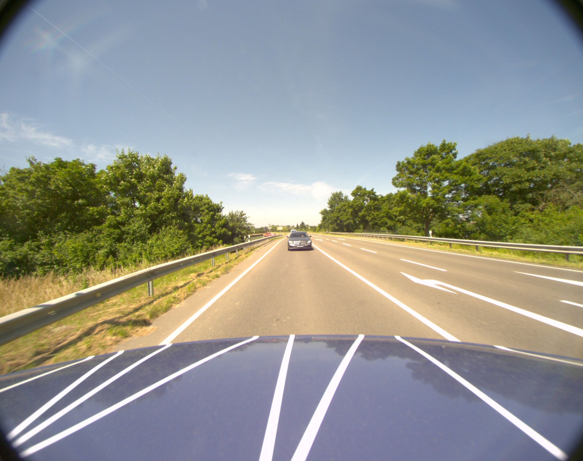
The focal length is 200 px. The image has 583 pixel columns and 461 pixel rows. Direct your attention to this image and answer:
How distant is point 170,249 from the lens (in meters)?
12.8

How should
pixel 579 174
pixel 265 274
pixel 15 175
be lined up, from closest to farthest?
pixel 265 274 < pixel 15 175 < pixel 579 174

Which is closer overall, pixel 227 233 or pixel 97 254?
pixel 97 254

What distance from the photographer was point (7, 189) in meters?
12.2

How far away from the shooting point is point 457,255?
11.5 m

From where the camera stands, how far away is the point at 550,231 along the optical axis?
1149cm

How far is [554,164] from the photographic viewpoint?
1630 centimetres

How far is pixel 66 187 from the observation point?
38.1 ft

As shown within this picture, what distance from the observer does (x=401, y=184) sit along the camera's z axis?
1964cm

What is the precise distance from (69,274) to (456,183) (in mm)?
26191

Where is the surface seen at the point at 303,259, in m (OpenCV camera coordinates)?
(0.61, 1.49, 11.37)

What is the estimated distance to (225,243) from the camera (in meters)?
32.6

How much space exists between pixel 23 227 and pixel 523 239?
28.3 metres

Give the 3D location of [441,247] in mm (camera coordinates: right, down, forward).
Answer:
(11782, 1131, 16207)

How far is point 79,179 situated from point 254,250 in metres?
11.5

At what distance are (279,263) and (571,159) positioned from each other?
2578 centimetres

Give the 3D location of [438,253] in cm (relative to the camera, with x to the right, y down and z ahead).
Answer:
(905, 126, 1267)

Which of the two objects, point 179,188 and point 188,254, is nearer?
point 188,254

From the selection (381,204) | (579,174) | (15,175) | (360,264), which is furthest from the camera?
(381,204)

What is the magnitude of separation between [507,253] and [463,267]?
6724 millimetres

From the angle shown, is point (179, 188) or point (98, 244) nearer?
point (98, 244)

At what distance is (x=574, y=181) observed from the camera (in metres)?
16.0

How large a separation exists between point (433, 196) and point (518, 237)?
8.17m
